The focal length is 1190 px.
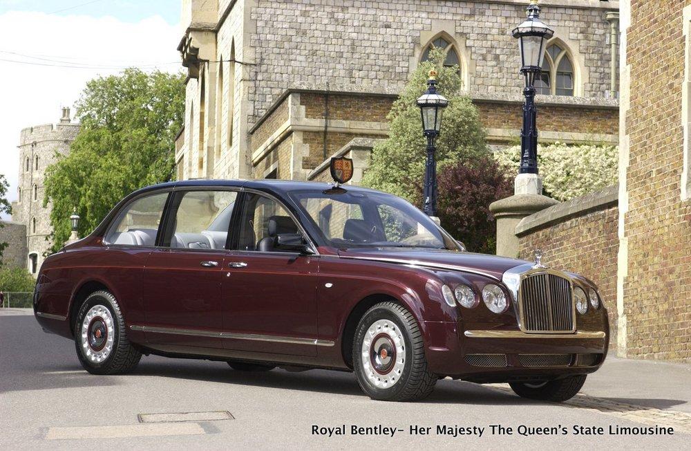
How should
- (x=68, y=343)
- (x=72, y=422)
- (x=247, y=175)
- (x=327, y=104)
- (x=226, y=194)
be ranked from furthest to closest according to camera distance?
(x=247, y=175) → (x=327, y=104) → (x=68, y=343) → (x=226, y=194) → (x=72, y=422)

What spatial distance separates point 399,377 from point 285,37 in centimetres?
2900

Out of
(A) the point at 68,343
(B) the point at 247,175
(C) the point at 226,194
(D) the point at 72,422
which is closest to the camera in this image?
(D) the point at 72,422

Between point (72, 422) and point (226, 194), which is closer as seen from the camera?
point (72, 422)

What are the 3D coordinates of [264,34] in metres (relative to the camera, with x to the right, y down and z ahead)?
(-2.49, -5.85, 36.53)

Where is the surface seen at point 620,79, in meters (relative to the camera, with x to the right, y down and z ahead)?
(3.46, -1.83, 14.93)

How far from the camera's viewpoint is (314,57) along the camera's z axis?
36312mm

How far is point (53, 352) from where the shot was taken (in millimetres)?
14117

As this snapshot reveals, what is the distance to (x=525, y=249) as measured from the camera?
17.5 m

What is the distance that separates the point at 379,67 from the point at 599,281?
2199cm

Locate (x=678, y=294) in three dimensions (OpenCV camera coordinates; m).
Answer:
(3.76, 0.78, 13.45)

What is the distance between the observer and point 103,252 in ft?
35.5

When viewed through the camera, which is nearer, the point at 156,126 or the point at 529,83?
the point at 529,83

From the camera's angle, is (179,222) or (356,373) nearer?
(356,373)

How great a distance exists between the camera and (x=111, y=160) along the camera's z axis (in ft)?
225

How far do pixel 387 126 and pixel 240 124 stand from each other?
28.5ft

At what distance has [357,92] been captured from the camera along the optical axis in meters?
30.1

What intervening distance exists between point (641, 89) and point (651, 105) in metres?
0.37

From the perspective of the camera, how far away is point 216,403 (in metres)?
8.34

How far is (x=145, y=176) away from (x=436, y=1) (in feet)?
118

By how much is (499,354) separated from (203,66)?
39.1m

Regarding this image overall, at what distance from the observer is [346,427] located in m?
7.20

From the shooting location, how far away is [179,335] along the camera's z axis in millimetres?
10008
